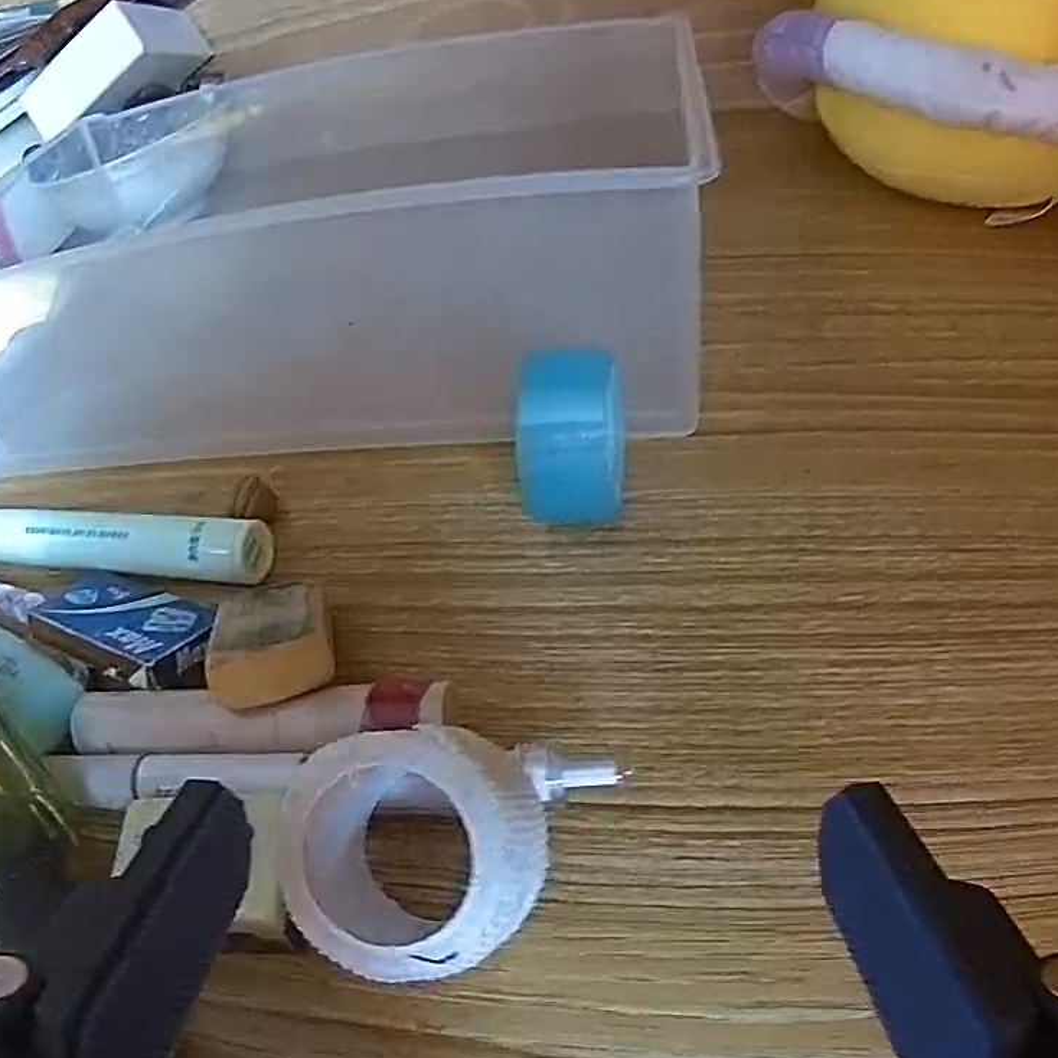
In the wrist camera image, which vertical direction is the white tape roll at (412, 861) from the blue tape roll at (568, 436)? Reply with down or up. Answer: down
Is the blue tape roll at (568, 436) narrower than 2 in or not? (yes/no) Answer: yes
